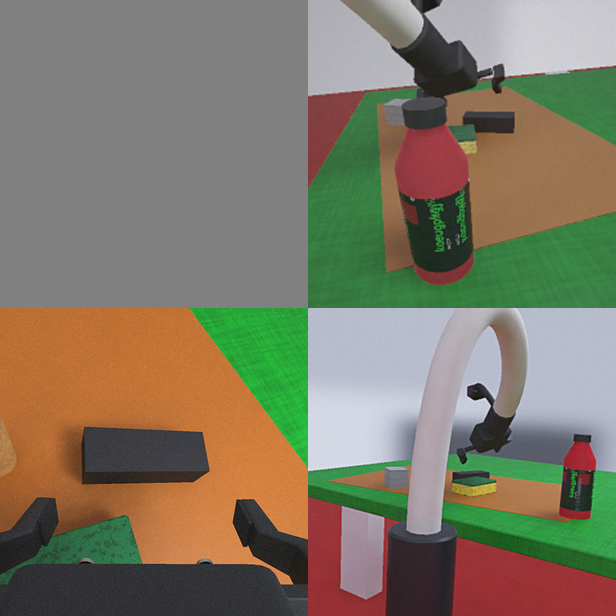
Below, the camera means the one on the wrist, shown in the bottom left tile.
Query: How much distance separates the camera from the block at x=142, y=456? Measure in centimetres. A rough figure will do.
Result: 20 cm
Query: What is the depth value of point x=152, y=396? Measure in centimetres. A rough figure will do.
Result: 26 cm
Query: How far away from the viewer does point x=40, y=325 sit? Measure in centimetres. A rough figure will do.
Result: 25 cm
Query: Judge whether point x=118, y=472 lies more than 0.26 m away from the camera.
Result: no
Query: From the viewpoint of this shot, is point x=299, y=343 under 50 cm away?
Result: yes
